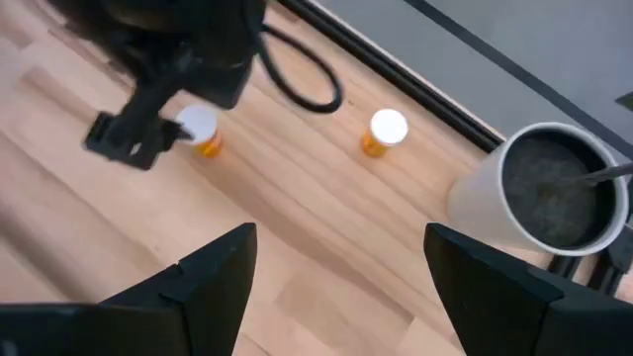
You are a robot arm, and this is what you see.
is the gripper right of the white plant pot at pixel (554, 188)
Reply YES or NO. Answer: NO
gripper pushed 4 in where it points... still short of the white plant pot at pixel (554, 188)? Reply YES or NO. Answer: YES
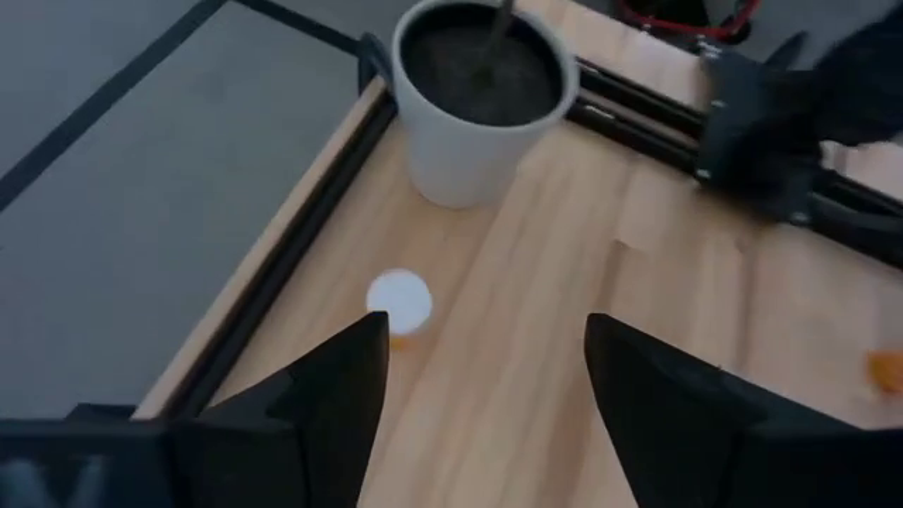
gripper pushed 24 in where it points... still short of the white plant pot at pixel (480, 85)? Reply YES or NO. Answer: NO
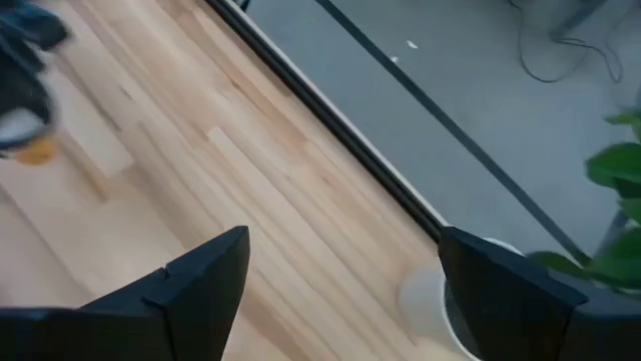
gripper pushed 3.2 in where it points... still short of the white pot at pixel (431, 302)? Reply YES or NO. Answer: YES
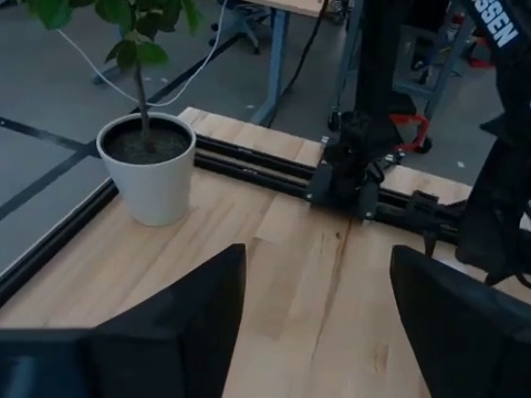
gripper pushed 30 in where it points... still short of the pot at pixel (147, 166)? Reply YES or NO. Answer: NO
